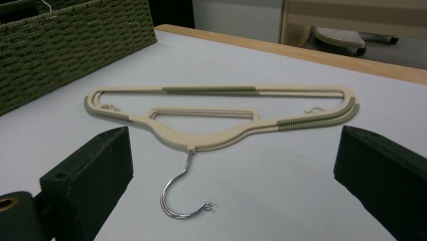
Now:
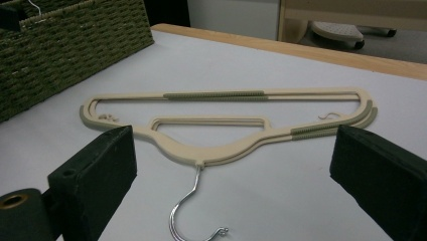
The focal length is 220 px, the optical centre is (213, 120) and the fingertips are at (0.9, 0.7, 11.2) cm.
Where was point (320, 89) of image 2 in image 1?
[308, 87]
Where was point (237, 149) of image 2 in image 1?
[226, 136]
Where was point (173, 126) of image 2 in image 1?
[170, 116]
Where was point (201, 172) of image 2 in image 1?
[193, 156]
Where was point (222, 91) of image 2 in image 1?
[216, 86]
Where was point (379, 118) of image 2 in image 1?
[360, 114]
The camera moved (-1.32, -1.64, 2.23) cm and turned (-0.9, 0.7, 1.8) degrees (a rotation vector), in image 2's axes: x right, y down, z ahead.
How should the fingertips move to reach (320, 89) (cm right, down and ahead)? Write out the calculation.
In image 1: (308, 87)
Lens distortion: small
Without the rotation = (308, 87) rotated by (0.9, -0.7, -1.8) degrees = (304, 81)
Shift in x = 304 - 320 = -16 px
Pixels from centre = 304 - 213 = 91 px
Depth = (focal length · move right - pixels from centre · move ahead) / shift = (220 · (-1.32) - 91 · 2.23) / (-16) = (-290.4 - 202.93) / (-16) = -493.33 / (-16) = 30.8 cm
Right of the camera ≈ 15.2 cm
Down from the camera ≈ -4.3 cm
From the fingertips = (right, down, depth) - fingertips = (15.2, -4.3, 30.8) - (0.9, 0.7, 11.2) = (14.3, -5.0, 19.6) cm
Between the fingers? no
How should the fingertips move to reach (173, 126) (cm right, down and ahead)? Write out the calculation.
In image 1: (170, 116)
Lens distortion: small
Without the rotation = (170, 116) rotated by (0.9, -0.7, -1.8) degrees = (167, 114)
Shift in y = 114 - 126 = -12 px
Pixels from centre = 114 - 120 = -6 px
Depth = (focal length · move down - pixels from centre · move ahead) / shift = (220 · (-1.64) - (-6) · 2.23) / (-12) = (-360.8 - (-13.38)) / (-12) = -347.42 / (-12) = 29.0 cm
Right of the camera = (x - centre x) · depth / focal length = (173 - 213) · 29.0 / 220 = -5.3 cm
Down from the camera = (y - centre y) · depth / focal length = (126 - 120) · 29.0 / 220 = 0.8 cm
From the fingertips = (right, down, depth) - fingertips = (-5.3, 0.8, 29.0) - (0.9, 0.7, 11.2) = (-6.2, 0.1, 17.8) cm
Between the fingers? no
